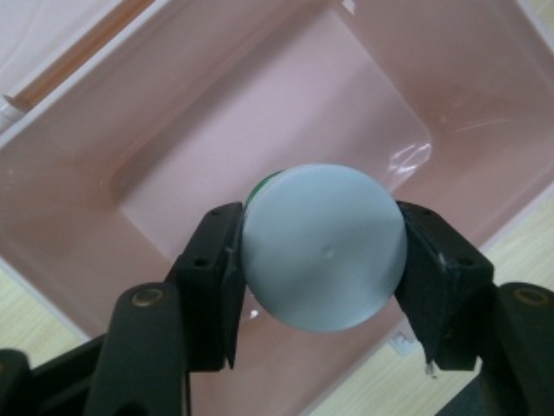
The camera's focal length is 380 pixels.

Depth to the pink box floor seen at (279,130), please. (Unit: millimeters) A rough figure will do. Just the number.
266
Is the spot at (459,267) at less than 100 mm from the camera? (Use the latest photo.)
yes
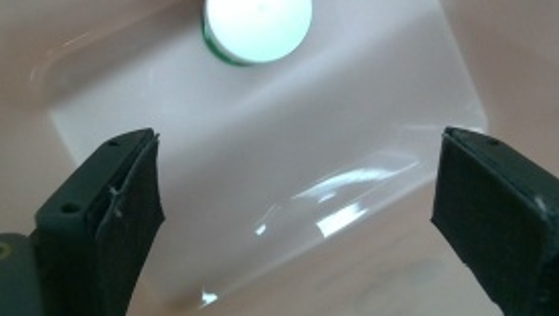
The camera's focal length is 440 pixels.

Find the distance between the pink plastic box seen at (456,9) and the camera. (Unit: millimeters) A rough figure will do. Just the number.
229
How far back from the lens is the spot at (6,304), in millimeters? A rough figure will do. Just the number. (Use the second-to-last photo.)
261
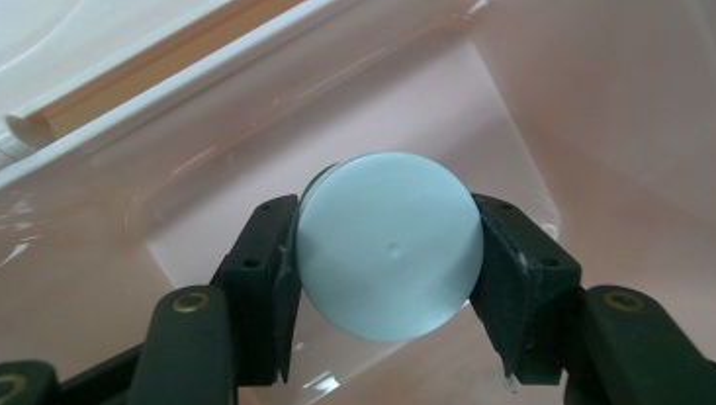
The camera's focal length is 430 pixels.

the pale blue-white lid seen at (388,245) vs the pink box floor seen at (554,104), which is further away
pink box floor
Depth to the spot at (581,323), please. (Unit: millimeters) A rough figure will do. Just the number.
70
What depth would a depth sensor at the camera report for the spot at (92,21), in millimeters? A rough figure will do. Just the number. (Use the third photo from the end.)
136
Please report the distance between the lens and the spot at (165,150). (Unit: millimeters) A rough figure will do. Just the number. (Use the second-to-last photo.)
215
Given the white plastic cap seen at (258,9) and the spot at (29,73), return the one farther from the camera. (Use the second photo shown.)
spot at (29,73)
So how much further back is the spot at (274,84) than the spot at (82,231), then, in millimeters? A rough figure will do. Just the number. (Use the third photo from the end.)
61
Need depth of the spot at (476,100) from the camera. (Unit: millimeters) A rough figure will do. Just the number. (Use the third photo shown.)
236
